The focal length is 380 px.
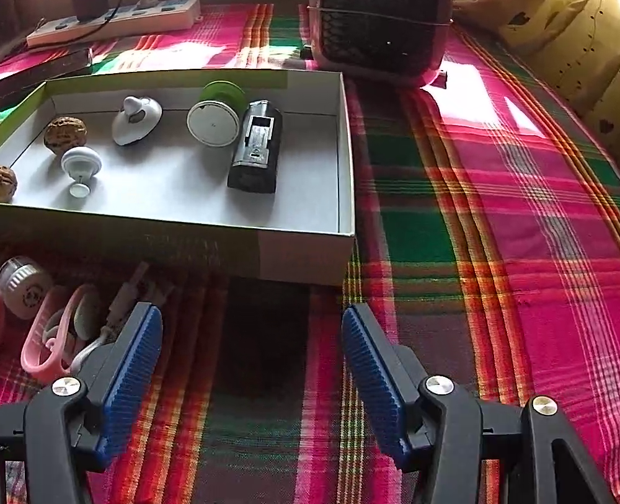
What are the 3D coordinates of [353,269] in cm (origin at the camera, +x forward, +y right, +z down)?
(18.2, 2.1, 0.9)

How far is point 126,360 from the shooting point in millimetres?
84

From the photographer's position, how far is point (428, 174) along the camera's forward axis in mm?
232

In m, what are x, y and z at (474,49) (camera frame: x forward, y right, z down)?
(0.406, 0.222, -0.248)

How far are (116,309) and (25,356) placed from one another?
0.046m

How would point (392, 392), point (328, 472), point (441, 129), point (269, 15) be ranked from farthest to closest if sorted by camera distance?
point (269, 15)
point (441, 129)
point (328, 472)
point (392, 392)

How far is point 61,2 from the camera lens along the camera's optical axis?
461 millimetres

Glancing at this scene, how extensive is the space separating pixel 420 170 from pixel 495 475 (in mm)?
180

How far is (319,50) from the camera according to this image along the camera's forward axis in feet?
0.944

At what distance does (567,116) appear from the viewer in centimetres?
31.2

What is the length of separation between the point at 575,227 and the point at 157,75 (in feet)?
1.019

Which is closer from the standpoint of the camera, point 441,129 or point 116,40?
point 441,129

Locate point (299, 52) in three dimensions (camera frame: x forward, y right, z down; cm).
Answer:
(34.8, -0.6, -20.0)

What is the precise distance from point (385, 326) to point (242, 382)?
0.214 feet

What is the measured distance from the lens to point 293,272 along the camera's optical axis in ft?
0.541

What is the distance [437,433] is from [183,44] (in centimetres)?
42.1

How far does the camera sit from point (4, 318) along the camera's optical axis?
0.139 metres

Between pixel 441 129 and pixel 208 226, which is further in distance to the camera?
pixel 441 129

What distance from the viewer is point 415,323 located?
166 millimetres

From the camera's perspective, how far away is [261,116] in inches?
8.47

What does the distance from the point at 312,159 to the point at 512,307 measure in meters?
0.144

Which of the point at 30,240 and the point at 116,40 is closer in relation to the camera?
the point at 30,240

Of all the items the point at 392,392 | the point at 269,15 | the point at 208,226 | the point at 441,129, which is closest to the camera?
the point at 392,392
